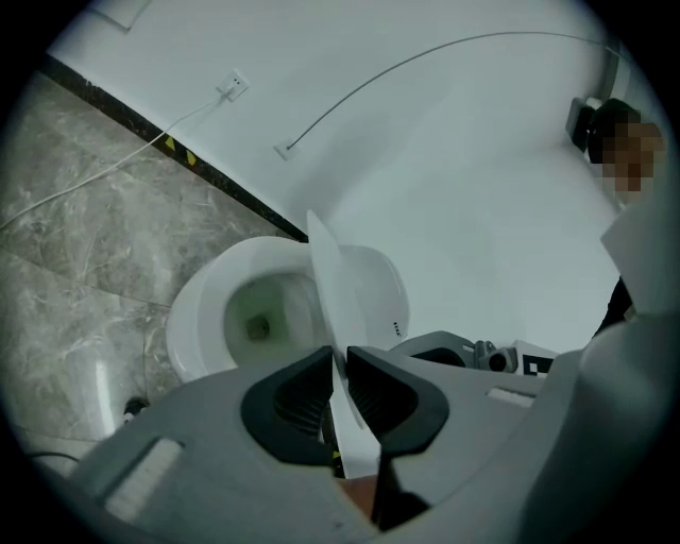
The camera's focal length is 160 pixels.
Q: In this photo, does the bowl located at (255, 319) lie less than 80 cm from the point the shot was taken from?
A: Yes.
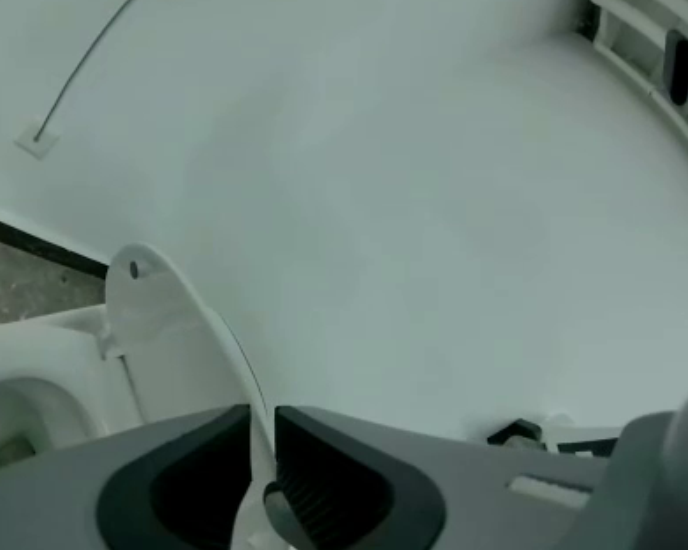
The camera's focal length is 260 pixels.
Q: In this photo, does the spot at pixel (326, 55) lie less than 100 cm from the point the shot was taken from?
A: Yes.
